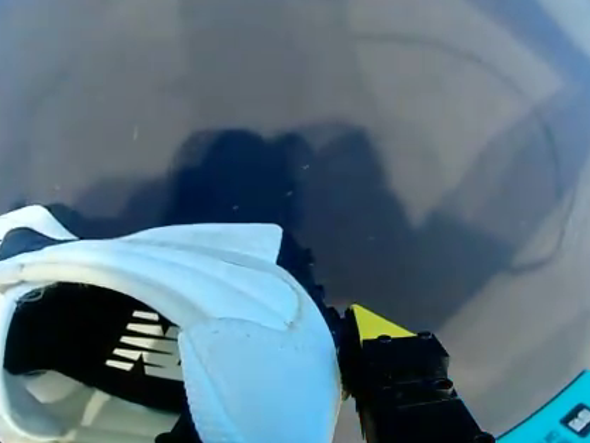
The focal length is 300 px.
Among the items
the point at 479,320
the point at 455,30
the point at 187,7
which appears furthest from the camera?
the point at 479,320

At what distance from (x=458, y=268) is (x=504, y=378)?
165mm

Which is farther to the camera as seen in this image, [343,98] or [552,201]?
[552,201]

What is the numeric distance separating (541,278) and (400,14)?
0.278 meters

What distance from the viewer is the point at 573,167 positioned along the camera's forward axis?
21.3cm

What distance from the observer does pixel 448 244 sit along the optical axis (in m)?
0.199

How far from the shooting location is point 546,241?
21.5 cm

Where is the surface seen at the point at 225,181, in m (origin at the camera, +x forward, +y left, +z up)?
(0.178, 0.043, 0.024)

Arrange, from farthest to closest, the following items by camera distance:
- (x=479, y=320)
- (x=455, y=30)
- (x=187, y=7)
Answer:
(x=479, y=320), (x=455, y=30), (x=187, y=7)

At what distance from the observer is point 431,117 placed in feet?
0.615

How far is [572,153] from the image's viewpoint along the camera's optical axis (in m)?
0.211

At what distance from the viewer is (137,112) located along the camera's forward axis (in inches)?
6.55

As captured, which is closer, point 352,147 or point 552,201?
point 352,147

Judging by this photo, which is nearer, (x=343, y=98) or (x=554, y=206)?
(x=343, y=98)

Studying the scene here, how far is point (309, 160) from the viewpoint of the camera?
0.182 meters

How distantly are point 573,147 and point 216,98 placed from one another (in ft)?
1.160

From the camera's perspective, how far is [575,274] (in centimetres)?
22.8

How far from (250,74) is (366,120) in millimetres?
81

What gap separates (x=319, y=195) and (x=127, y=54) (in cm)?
16.8

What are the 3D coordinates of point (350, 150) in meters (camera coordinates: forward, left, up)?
(0.184, -0.035, 0.045)

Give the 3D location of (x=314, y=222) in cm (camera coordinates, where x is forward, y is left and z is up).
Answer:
(18.6, -1.2, 0.0)

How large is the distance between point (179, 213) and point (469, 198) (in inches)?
8.03

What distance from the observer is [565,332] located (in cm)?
23.6
